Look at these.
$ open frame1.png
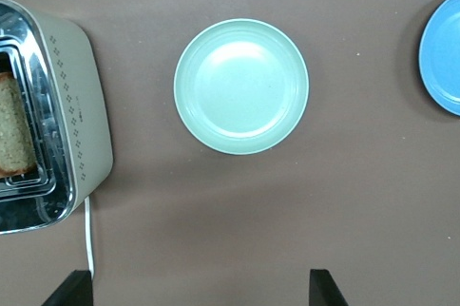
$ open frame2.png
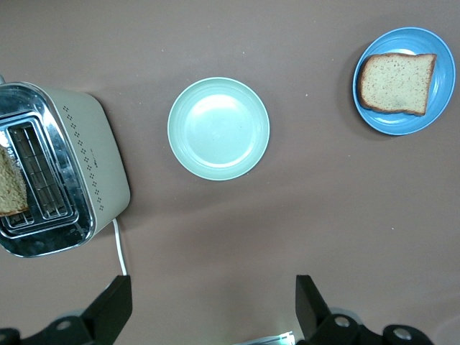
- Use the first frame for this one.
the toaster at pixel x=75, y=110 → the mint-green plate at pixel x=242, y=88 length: 243 mm
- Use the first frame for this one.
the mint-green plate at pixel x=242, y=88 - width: 199 mm
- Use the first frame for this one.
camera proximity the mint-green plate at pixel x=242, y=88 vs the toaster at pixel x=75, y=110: the toaster
